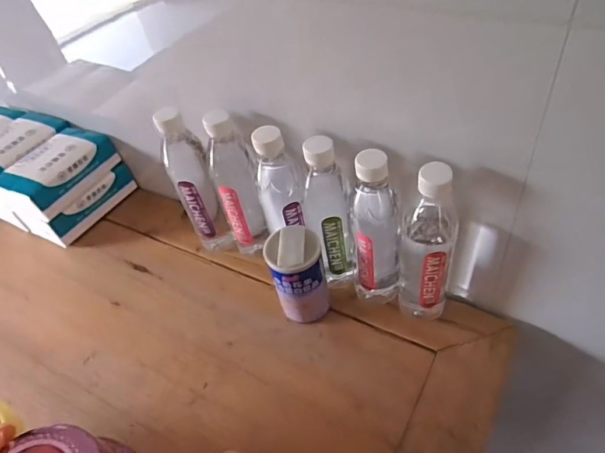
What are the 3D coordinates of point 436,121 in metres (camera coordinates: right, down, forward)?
(0.136, -0.106, 0.443)

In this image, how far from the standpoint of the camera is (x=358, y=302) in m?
0.579

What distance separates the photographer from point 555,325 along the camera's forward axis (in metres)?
0.518

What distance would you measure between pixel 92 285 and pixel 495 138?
0.583m

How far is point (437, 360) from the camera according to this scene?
51.2 cm

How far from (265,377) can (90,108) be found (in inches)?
22.03

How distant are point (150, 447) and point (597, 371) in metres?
0.565

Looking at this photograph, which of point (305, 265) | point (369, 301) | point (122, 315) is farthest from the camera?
point (122, 315)

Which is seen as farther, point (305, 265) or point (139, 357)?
point (139, 357)

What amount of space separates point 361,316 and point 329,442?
0.158m

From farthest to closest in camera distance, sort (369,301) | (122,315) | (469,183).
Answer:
(122,315) → (369,301) → (469,183)

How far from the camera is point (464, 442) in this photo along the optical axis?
0.447 meters

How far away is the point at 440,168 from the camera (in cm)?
40.8

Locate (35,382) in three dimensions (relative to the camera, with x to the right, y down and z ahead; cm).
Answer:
(-32.7, 19.4, 57.9)

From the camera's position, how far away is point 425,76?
0.465 m

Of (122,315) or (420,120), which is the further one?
(122,315)

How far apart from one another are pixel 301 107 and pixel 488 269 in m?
0.289

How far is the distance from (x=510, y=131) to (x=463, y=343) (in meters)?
0.261

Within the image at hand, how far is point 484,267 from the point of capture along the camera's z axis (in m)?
0.507

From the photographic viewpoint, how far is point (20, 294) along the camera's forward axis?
690 mm

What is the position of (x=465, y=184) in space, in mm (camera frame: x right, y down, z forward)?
(168, -43, 446)

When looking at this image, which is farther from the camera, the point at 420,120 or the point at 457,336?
the point at 457,336

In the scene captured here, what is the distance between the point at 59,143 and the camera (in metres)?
0.738
